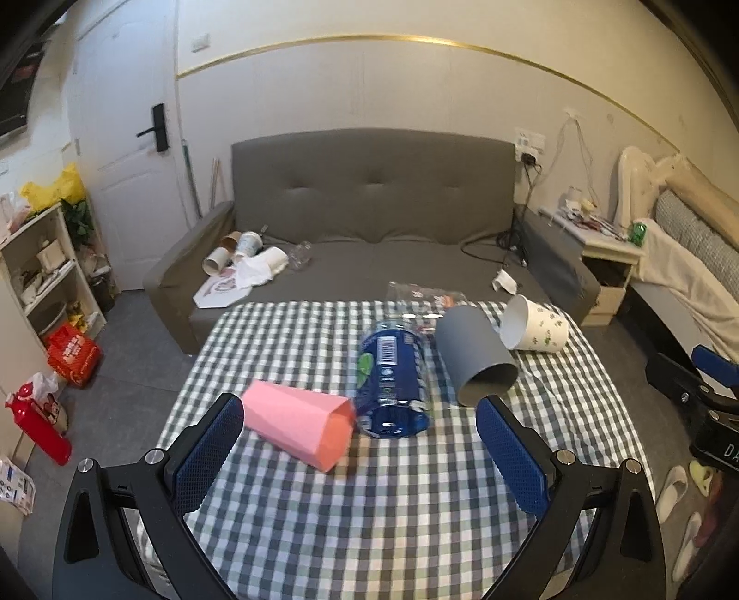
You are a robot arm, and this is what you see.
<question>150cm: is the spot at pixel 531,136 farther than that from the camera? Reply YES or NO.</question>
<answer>NO</answer>
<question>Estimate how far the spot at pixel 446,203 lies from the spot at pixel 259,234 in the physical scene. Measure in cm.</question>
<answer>Estimated: 75.6cm.</answer>
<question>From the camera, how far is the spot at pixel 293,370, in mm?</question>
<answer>Roughly 332mm from the viewpoint.</answer>
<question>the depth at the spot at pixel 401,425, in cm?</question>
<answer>Estimated at 25.6cm.</answer>
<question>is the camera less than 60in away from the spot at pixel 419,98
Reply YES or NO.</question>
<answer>YES</answer>
